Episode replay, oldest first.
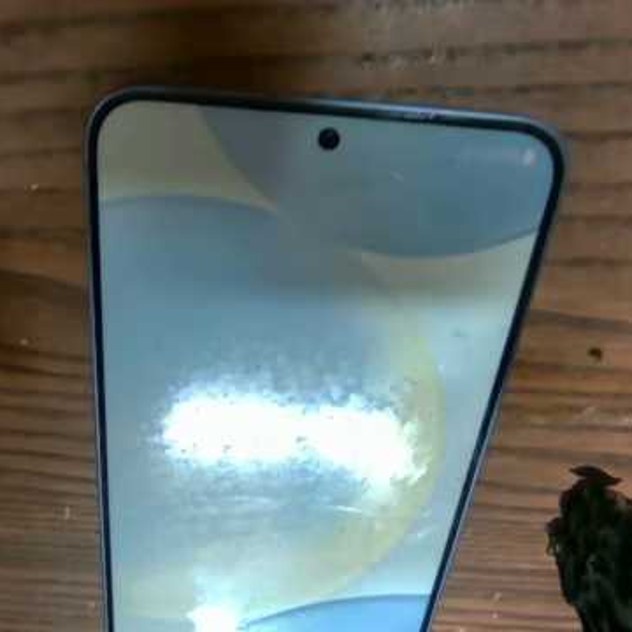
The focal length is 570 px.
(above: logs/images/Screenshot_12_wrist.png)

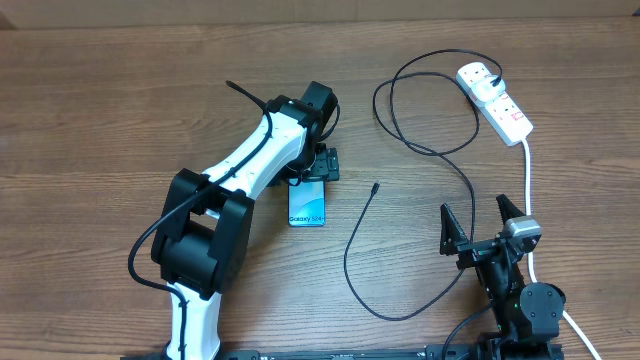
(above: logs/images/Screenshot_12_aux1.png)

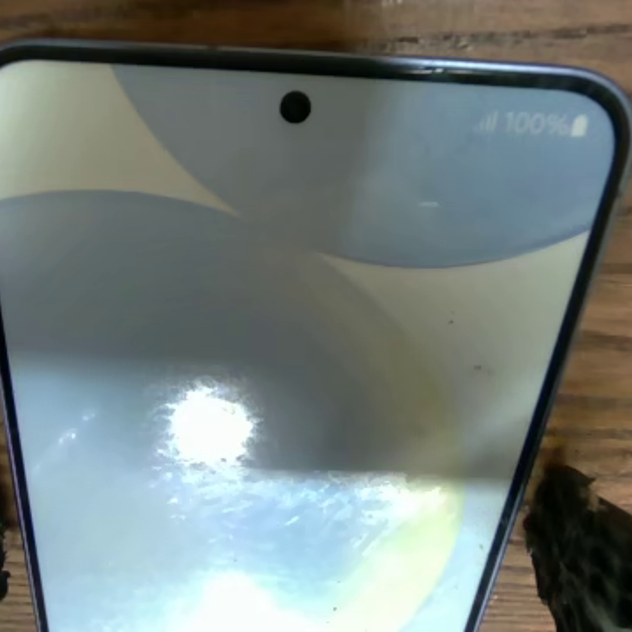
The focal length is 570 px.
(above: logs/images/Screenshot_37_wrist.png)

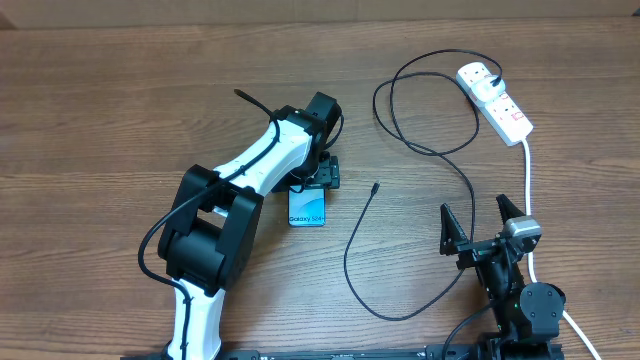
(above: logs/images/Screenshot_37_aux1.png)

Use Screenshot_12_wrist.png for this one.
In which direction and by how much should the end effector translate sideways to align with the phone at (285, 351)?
Right 0.7 centimeters
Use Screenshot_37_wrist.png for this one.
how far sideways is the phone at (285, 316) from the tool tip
Right 0.6 centimeters
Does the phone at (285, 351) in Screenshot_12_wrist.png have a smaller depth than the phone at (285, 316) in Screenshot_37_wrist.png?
No
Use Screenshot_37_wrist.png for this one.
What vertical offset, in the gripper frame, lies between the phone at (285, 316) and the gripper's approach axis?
Up 3.9 centimeters
